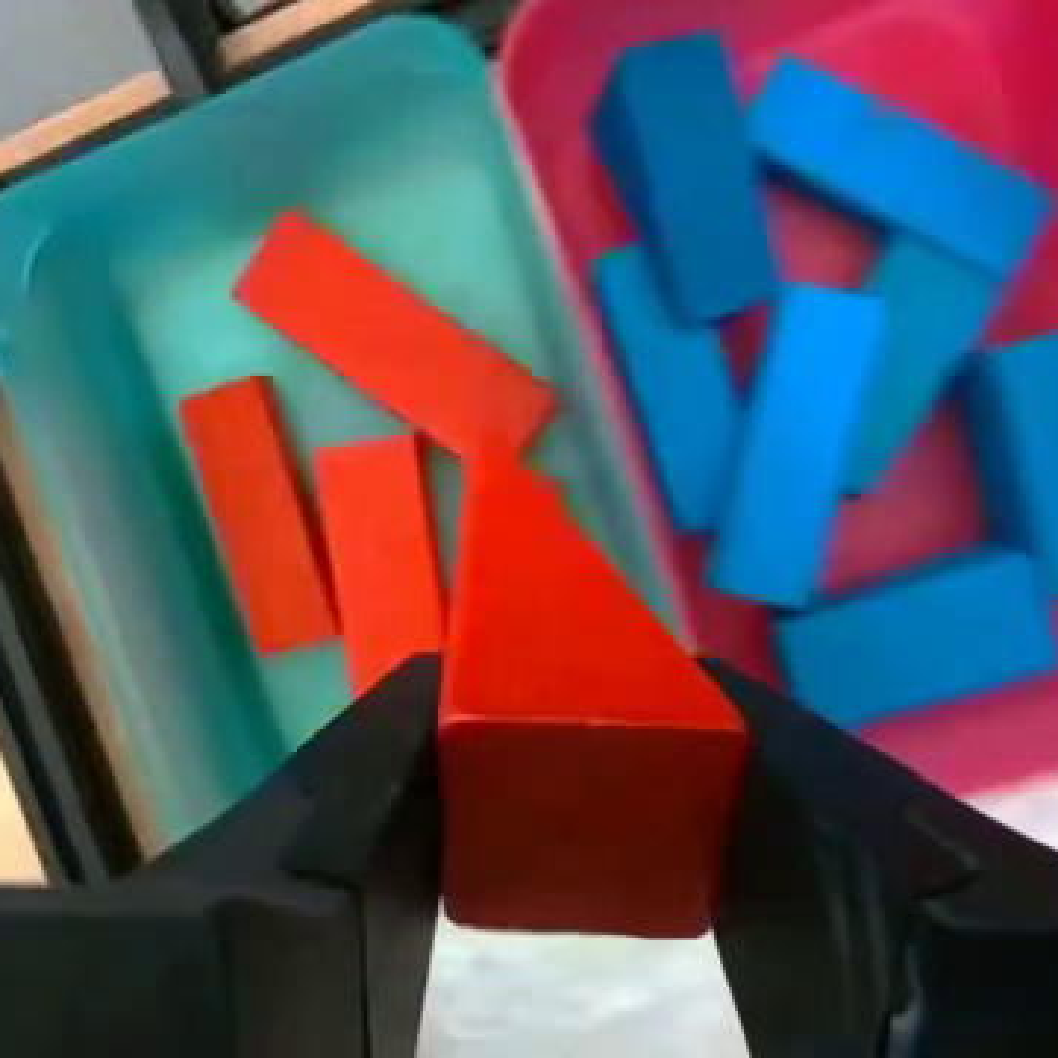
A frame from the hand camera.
Query: I'd like to know the width of the red block at [233, 412]. [cm] Return JSON.
Result: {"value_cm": 2.6}
Query: How long would the red block at [233, 412] be if I held it up to a ruler (cm)? Return JSON.
Result: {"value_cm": 7.5}
